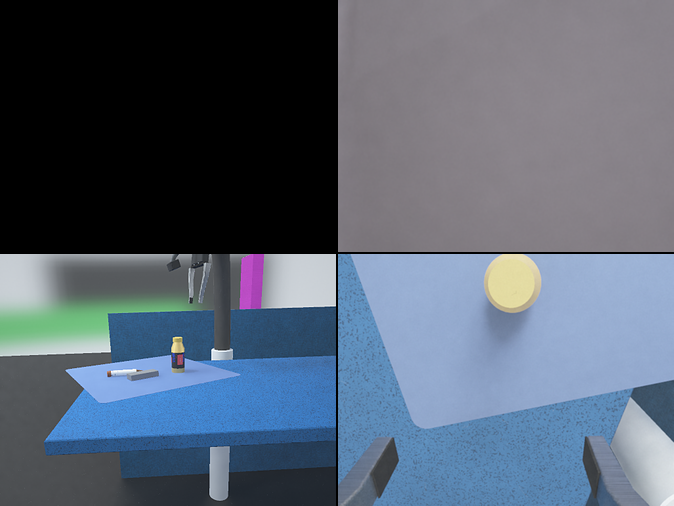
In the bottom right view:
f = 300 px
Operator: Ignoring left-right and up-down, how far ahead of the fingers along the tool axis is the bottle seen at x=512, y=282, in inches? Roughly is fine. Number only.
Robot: 4
